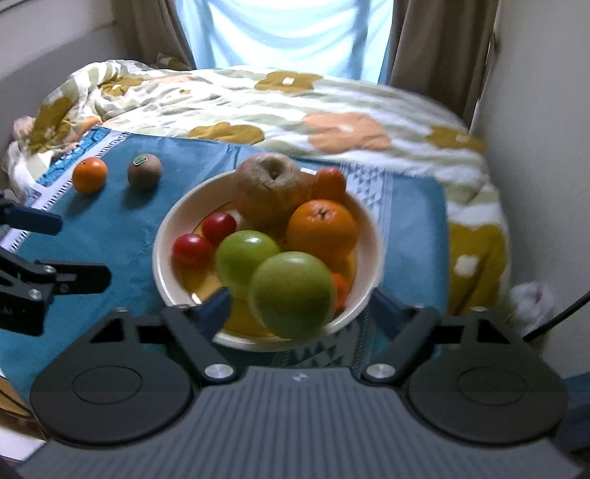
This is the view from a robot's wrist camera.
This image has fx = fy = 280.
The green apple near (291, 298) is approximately 0.05 m in width.
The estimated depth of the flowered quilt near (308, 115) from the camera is 0.87 m.
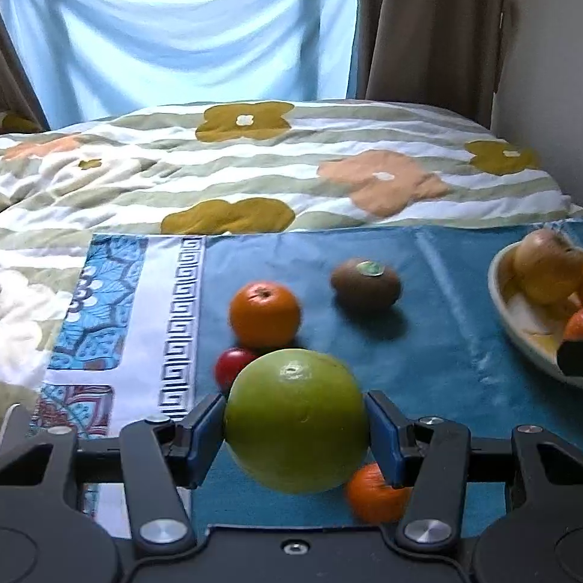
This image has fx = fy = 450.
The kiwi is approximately 0.06 m in width.
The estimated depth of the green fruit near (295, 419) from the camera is 0.13 m.
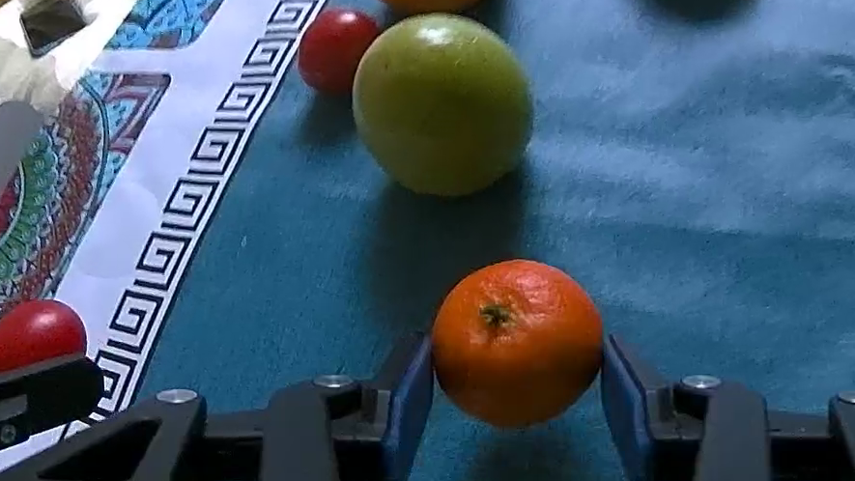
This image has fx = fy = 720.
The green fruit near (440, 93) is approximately 0.05 m in width.
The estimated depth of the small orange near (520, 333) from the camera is 0.13 m.
